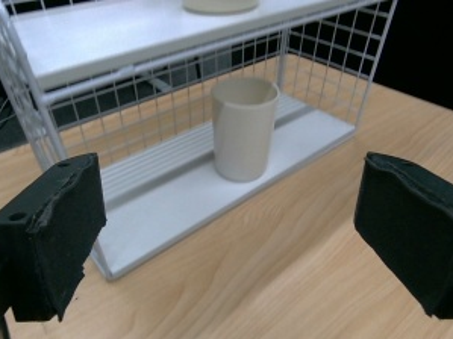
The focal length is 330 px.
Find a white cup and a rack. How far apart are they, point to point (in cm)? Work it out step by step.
White cup: pixel (244, 96), depth: about 38.2 cm
Rack: pixel (112, 64), depth: about 20.3 cm
Offset in the image plane: about 10.5 cm
Depth offset = 38.2 - 20.3 = 17.9 cm
Total distance = sqrt(offset in the image plane^2 + depth offset^2) = sqrt(10.5^2 + 17.9^2) = 20.8 cm
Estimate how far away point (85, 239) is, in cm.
8.7
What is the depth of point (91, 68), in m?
0.195
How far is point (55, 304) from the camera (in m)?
0.071
